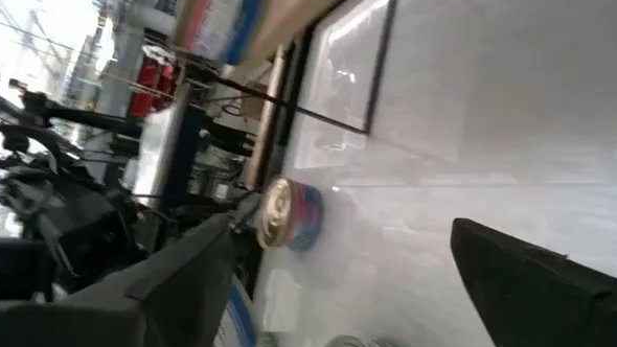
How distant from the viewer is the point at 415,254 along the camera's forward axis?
24.5 centimetres

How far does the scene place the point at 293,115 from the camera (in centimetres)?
52.7

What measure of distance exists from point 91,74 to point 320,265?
4.38 metres

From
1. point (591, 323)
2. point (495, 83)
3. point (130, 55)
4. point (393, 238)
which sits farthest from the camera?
point (130, 55)

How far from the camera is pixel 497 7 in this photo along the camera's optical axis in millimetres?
234

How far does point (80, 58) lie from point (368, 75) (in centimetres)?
434.7

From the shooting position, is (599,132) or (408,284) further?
(408,284)

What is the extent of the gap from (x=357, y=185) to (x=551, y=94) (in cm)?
18.0

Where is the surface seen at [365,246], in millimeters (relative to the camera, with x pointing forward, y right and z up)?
(298, 50, -64)

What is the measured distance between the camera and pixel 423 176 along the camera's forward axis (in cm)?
25.8

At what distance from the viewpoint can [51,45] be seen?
355.6 centimetres

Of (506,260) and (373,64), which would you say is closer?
(506,260)

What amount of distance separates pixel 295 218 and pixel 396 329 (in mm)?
154

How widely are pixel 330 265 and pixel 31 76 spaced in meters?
4.41

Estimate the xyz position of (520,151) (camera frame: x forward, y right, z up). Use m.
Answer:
(0.194, 0.124, 0.013)

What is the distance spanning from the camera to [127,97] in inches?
163.58

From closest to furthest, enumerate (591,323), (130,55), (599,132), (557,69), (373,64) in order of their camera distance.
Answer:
1. (591,323)
2. (599,132)
3. (557,69)
4. (373,64)
5. (130,55)

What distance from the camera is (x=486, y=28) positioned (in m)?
0.24

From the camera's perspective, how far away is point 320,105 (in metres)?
0.45

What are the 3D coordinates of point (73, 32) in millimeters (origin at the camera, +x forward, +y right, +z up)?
(3615, -2503, 1499)

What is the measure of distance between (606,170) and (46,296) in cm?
39.9

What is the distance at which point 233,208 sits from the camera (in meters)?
0.54

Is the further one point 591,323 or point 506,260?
point 506,260
